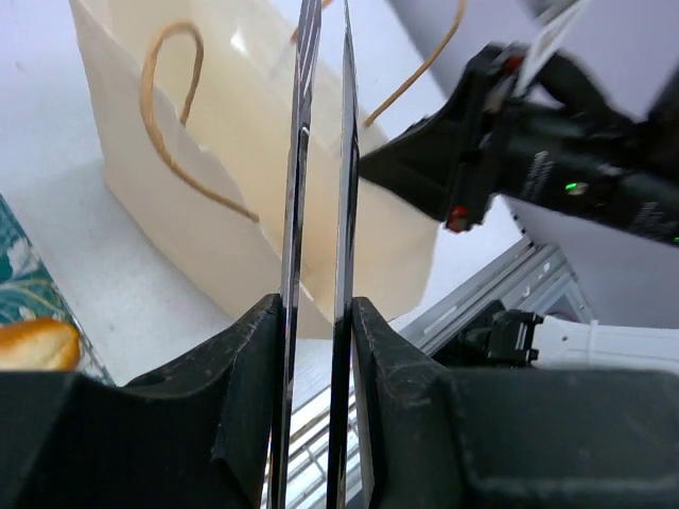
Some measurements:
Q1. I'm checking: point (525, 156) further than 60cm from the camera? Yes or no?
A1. No

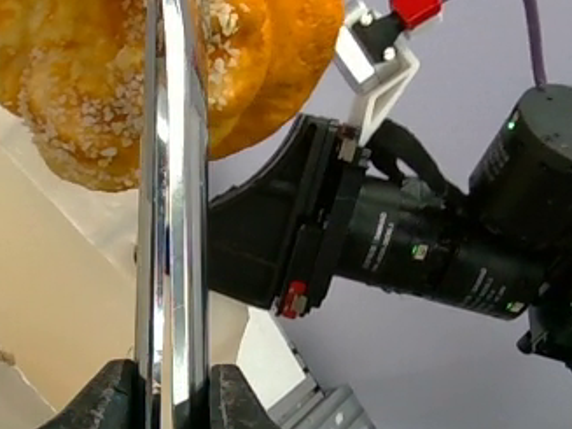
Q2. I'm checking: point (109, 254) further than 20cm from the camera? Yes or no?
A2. Yes

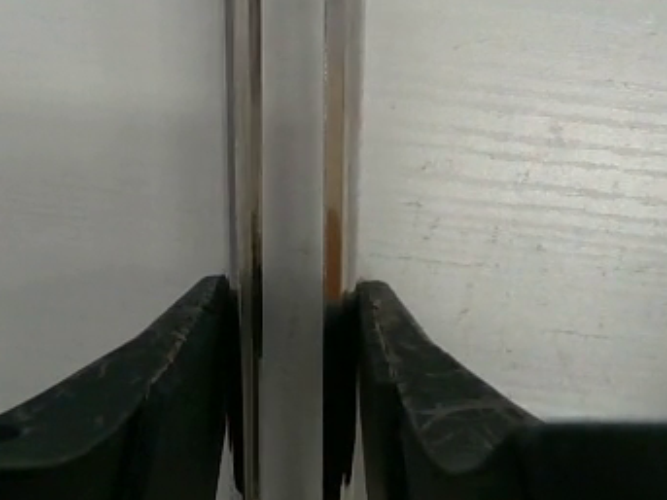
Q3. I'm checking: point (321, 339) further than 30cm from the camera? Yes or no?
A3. No

